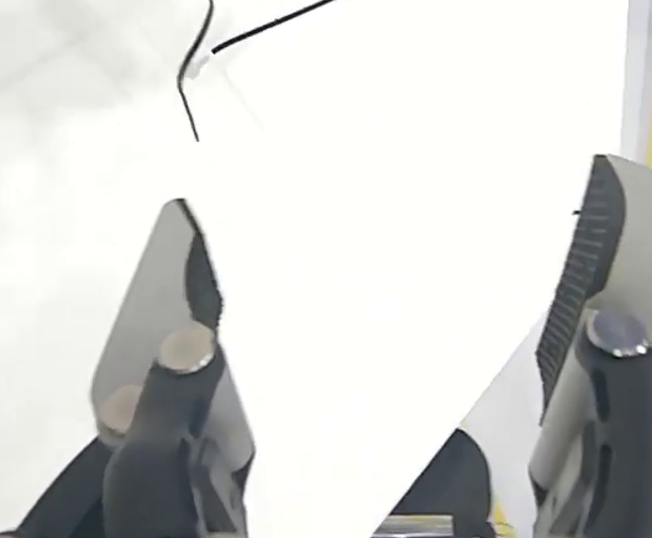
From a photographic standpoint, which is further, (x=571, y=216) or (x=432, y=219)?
(x=571, y=216)

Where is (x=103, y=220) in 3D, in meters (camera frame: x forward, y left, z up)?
(0.252, 0.086, 0.020)

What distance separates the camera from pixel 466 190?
0.430 m

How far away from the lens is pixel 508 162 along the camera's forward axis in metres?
0.450

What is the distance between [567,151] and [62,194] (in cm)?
42.1

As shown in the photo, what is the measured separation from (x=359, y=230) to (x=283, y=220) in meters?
0.063

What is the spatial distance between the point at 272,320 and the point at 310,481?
16.3cm

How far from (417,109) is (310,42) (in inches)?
3.88

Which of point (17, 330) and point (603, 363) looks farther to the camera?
point (17, 330)

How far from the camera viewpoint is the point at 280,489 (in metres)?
0.438

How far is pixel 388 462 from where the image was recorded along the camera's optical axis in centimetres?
54.0

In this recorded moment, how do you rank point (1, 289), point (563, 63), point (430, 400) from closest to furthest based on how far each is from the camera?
point (1, 289) → point (563, 63) → point (430, 400)

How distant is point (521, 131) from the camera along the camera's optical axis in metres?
0.442

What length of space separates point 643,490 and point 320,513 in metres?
0.456

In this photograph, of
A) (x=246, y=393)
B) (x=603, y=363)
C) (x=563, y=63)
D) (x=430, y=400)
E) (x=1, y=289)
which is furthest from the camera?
(x=430, y=400)

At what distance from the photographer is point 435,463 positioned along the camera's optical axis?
1095 millimetres

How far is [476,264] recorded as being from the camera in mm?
489

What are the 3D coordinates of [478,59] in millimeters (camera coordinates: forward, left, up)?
(364, -96, 133)

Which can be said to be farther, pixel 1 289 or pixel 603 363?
pixel 1 289

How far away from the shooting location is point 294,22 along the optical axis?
26.4 cm

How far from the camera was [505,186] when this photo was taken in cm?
46.4

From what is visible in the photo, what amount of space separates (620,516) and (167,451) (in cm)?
5.2

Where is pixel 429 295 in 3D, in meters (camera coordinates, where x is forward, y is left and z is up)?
(0.461, -0.077, -0.019)
